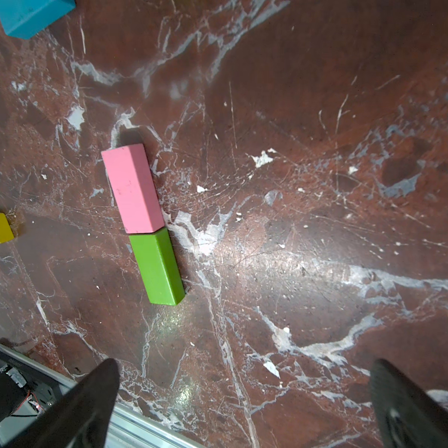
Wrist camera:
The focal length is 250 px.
Q: How far forward of the tool tip is the pink block at (125, 161), along the tool axis? I need it in m. A rough figure will do.
A: 0.11
Q: Please check if the fingers are aligned to the bright green wooden block at (152, 251) within 0.04 meters.
A: no
Q: what's the in-plane offset to the pink block at (125, 161) from the tool tip's line
I need it in m. A rough figure will do. Count right and up as positive.
A: (-0.08, 0.05)
